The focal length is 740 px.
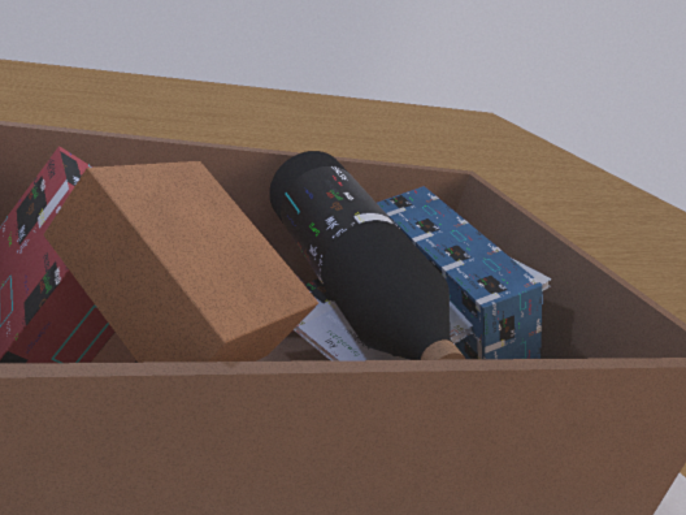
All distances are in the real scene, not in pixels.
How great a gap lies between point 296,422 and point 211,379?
0.231 ft

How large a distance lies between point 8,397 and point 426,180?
0.614 m

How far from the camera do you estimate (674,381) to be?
58.6cm

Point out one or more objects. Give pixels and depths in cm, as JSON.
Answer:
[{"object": "box", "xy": [177, 264], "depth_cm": 44.0}, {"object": "bottle", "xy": [364, 259], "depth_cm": 62.8}]

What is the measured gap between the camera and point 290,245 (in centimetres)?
85.9

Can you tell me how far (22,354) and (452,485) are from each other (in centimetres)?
32.5

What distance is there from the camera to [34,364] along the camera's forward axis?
37.3 cm

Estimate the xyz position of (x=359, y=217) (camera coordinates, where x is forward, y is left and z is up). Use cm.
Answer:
(67.3, -1.4, 3.6)

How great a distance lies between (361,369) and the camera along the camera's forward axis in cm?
45.6

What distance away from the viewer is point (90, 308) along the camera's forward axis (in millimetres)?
512

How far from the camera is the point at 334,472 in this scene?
0.489 m

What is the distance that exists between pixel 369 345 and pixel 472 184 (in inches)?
13.62

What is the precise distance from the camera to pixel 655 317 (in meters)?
0.672

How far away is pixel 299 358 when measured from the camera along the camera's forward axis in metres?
0.759

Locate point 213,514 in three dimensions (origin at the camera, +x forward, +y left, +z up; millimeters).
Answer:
(464, 82, -164)
